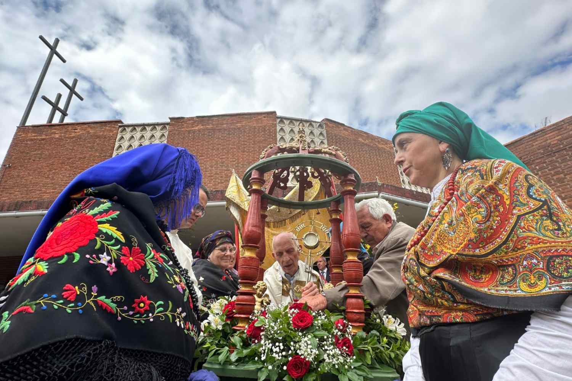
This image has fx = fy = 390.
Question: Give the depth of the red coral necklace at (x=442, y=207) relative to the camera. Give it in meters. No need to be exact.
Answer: Close to 1.10 meters.

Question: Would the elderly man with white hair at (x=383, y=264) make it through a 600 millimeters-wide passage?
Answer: Yes

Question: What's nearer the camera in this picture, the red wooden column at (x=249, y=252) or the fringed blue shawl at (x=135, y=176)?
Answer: The fringed blue shawl is closer.

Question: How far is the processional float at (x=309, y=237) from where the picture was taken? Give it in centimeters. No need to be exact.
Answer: 185 centimeters.

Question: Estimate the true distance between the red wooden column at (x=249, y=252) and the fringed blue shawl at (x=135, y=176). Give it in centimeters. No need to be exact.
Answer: 70 centimeters

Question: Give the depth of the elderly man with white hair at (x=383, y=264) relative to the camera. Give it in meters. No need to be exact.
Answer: About 1.70 meters.

